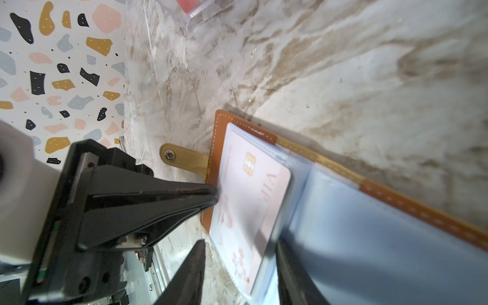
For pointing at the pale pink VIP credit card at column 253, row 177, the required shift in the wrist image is up.
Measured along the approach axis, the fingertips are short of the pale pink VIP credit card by 19 millimetres.
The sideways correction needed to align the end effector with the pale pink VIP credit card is 9 millimetres to the right.
